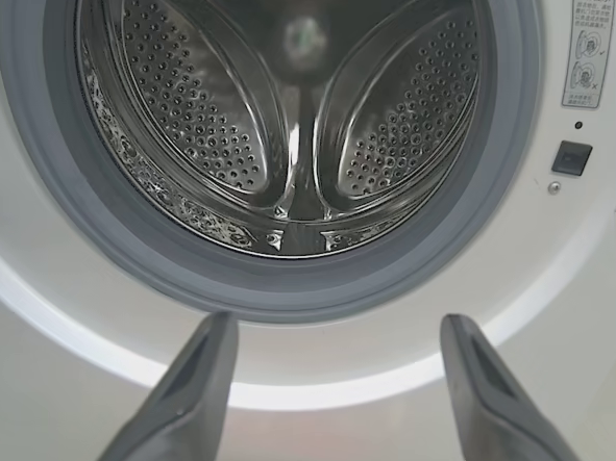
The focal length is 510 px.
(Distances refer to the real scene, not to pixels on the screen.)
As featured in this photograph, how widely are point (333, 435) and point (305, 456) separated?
0.126 feet

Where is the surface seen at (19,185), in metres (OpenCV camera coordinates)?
(-0.191, -0.029, 0.358)

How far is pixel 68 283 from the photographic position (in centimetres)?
38.4

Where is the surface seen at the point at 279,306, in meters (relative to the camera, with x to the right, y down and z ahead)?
(-0.020, 0.058, 0.384)

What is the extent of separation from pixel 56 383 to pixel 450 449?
334 mm

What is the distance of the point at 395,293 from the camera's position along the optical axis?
37.1cm

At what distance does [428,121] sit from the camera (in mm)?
642

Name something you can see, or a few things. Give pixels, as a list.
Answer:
- steel drum (295, 78)

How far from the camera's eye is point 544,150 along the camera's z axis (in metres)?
0.32

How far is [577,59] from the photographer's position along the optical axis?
29.2cm

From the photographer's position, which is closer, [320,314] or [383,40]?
[320,314]

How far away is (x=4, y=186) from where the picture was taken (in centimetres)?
35.8

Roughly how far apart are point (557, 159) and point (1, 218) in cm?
37.2

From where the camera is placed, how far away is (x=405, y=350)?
15.26 inches

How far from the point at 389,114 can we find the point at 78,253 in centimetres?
42.1

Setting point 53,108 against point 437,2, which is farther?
point 437,2

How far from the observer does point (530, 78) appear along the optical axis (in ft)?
0.98

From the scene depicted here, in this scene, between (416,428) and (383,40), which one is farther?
(383,40)
